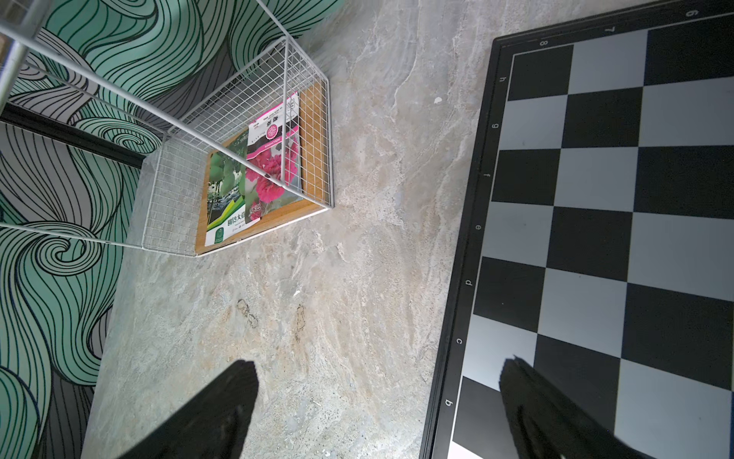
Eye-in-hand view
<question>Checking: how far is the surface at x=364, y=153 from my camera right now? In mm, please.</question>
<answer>324 mm</answer>
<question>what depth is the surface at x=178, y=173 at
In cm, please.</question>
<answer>59.7 cm</answer>
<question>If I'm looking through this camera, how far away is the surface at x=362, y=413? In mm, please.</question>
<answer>247 mm</answer>
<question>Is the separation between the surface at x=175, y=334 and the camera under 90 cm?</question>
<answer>yes</answer>
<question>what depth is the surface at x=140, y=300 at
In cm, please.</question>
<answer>54.7 cm</answer>
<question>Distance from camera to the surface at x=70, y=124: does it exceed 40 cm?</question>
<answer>yes</answer>
